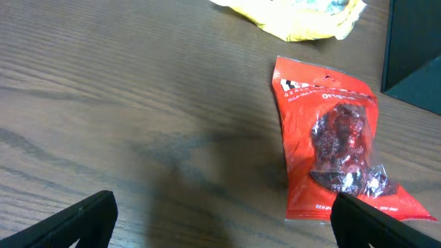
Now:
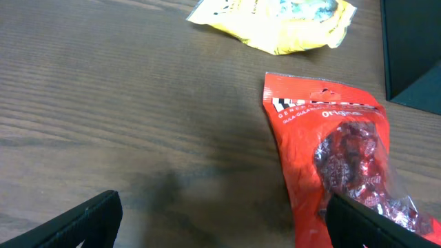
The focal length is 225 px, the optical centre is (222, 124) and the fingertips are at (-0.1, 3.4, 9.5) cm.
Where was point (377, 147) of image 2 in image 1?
[364, 126]
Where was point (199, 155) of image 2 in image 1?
[212, 122]
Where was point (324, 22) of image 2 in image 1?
[334, 15]
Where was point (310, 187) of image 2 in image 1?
[305, 156]
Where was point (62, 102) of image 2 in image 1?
[94, 65]
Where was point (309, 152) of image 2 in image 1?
[307, 127]
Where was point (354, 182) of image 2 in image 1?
[341, 152]
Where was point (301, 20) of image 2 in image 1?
[314, 11]
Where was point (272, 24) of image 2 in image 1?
[287, 12]
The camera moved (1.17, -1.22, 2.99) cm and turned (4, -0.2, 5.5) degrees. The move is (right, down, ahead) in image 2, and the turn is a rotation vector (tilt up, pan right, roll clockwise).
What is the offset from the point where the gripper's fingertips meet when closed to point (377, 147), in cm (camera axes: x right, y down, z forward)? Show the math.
Match in image 1: (364, 126)
Lens distortion: small
Without the rotation = (364, 126) rotated by (-4, 0.2, -5.5) degrees = (366, 128)
Disparity in y = 128 - 147 = -19 px
Pixels from centre = 128 - 124 = 4 px
Depth = (focal length * move down - pixels from centre * move ahead) / disparity = (225 * (-1.22) - 4 * 2.99) / (-19) = (-274.5 - 11.96) / (-19) = -286.46 / (-19) = 15.1 cm
Right of the camera ~ 10.6 cm
Down from the camera ~ 1.6 cm
From the fingertips = (right, down, depth) - fingertips = (10.6, 1.6, 15.1) - (-0.1, 3.4, 9.5) = (10.7, -1.8, 5.6) cm
If I closed now, would that point be between the fingertips? no
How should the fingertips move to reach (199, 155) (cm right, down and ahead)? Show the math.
Match in image 1: (212, 122)
Lens distortion: small
Without the rotation = (212, 122) rotated by (-4, 0.2, -5.5) degrees = (213, 139)
Disparity in y = 139 - 155 = -16 px
Pixels from centre = 139 - 124 = 15 px
Depth = (focal length * move down - pixels from centre * move ahead) / disparity = (225 * (-1.22) - 15 * 2.99) / (-16) = (-274.5 - 44.85) / (-16) = -319.35 / (-16) = 20.0 cm
Right of the camera = (x - centre x) * depth / focal length = (199 - 222) * 20.0 / 225 = -2.0 cm
Down from the camera = (y - centre y) * depth / focal length = (155 - 124) * 20.0 / 225 = 2.8 cm
From the fingertips = (right, down, depth) - fingertips = (-2.0, 2.8, 20.0) - (-0.1, 3.4, 9.5) = (-1.9, -0.6, 10.5) cm
If I closed now, would that point be between the fingertips? no
